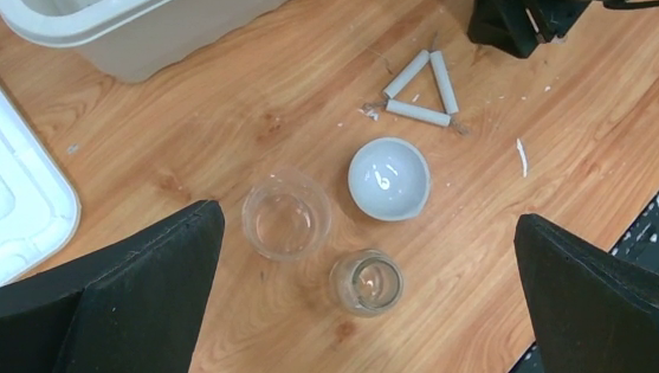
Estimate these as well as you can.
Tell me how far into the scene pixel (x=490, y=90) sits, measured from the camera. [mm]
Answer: 440 mm.
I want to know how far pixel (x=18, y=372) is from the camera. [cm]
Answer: The camera is 7.0 cm from pixel (x=18, y=372).
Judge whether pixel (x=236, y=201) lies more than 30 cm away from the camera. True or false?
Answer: true
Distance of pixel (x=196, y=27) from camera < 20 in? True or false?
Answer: true
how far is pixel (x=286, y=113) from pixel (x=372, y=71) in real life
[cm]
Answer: Roughly 8.2 cm.
